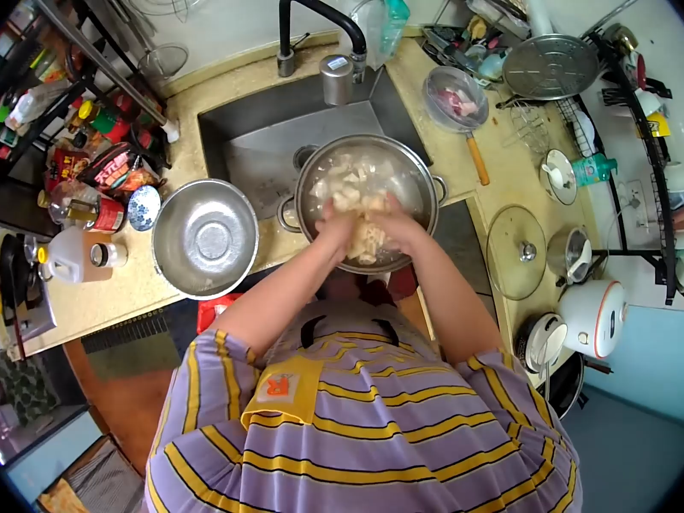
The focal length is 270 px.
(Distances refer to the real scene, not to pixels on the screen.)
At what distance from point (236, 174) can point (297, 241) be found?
39.9cm

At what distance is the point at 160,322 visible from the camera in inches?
51.11

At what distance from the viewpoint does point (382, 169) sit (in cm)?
57.9

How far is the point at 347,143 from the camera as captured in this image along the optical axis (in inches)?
21.17

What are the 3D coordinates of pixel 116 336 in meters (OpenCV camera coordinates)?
(-1.523, 0.561, 1.234)

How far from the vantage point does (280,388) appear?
232 mm

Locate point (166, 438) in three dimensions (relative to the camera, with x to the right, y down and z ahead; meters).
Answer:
(-0.163, 0.172, 0.160)

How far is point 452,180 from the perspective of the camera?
640mm

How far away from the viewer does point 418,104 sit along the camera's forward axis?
2.044 feet

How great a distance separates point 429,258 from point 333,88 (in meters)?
0.335

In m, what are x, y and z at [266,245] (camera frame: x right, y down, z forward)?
(-0.172, -0.025, 0.591)

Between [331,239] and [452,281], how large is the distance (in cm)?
20.6

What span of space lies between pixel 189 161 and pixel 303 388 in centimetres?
60.2

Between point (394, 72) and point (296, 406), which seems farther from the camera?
point (394, 72)

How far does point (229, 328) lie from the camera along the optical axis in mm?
322

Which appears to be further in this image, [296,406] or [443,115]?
[443,115]

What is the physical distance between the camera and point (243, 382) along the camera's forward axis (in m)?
0.265

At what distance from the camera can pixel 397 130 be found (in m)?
0.762

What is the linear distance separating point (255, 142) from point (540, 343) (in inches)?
42.14

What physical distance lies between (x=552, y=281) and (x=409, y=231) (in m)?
0.664
